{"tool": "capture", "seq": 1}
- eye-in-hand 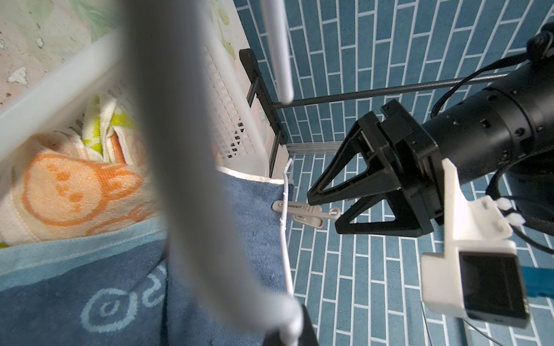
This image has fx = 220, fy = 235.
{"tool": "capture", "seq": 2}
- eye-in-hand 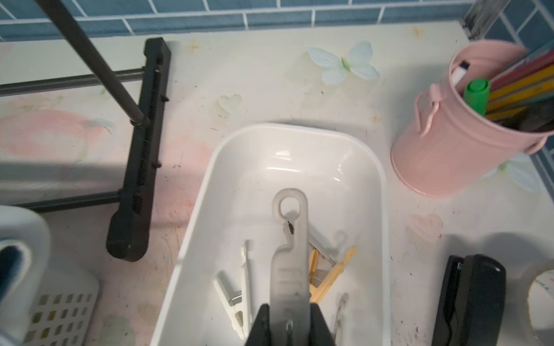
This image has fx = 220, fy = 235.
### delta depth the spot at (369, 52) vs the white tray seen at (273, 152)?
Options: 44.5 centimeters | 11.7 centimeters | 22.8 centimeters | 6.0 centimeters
11.7 centimeters

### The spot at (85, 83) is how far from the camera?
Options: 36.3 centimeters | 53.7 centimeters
36.3 centimeters

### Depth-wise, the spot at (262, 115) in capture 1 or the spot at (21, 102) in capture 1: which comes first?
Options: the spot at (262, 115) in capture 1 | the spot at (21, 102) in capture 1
the spot at (21, 102) in capture 1

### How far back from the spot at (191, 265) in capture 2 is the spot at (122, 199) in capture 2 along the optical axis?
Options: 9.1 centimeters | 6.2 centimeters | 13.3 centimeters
6.2 centimeters

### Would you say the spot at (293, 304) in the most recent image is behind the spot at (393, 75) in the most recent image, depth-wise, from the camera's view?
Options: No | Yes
No

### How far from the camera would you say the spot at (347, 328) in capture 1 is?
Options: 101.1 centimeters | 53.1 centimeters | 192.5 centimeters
53.1 centimeters

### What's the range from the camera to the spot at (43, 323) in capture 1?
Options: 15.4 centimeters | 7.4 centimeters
15.4 centimeters

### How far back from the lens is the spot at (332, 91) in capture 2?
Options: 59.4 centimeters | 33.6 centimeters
33.6 centimeters

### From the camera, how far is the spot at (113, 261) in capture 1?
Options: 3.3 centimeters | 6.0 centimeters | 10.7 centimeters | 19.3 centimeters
19.3 centimeters

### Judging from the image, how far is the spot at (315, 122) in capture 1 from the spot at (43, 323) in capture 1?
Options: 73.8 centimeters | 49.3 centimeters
73.8 centimeters

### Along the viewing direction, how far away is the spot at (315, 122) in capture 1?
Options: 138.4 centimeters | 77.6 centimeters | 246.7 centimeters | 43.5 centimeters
77.6 centimeters

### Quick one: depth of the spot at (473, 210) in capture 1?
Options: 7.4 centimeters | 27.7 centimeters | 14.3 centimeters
14.3 centimeters

